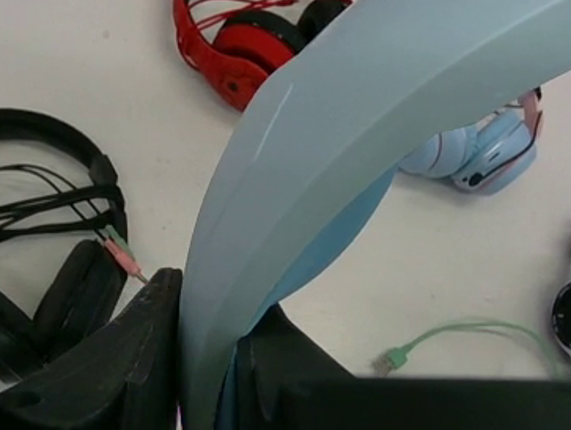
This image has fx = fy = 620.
Looking at this photo, is point <47, 29> farther from the camera than point <406, 49>?
=> yes
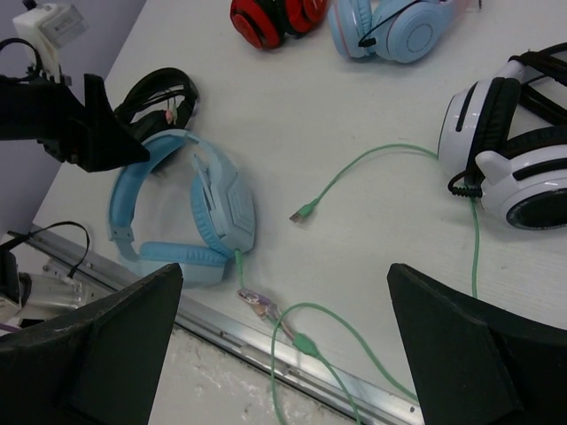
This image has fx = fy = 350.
Looking at this photo, is point <63, 53> farther from the camera than point <432, 347>?
=> yes
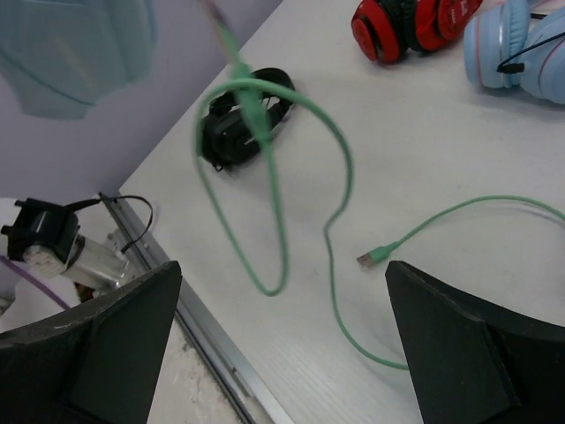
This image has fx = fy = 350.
Looking at this photo, is point <71, 367> farther from the camera than point <147, 397>?
=> no
